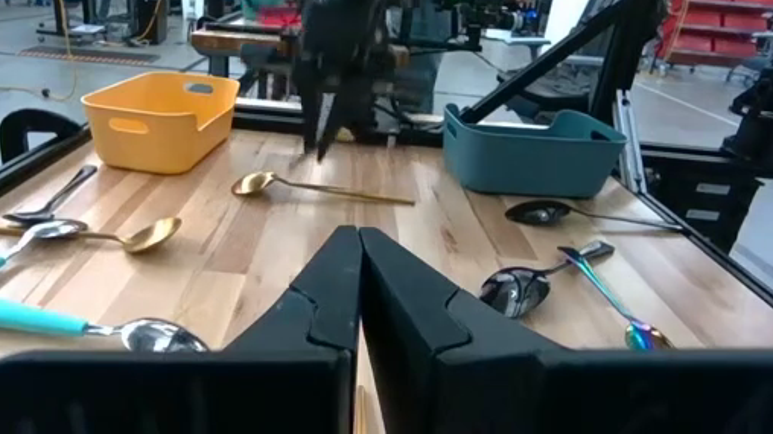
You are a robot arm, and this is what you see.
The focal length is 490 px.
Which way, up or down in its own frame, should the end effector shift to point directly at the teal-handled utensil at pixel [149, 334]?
Down.
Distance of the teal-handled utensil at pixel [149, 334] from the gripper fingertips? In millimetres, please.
~269 mm.
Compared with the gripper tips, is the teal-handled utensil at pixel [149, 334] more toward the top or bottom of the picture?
Bottom.
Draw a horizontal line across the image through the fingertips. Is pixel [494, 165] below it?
No.
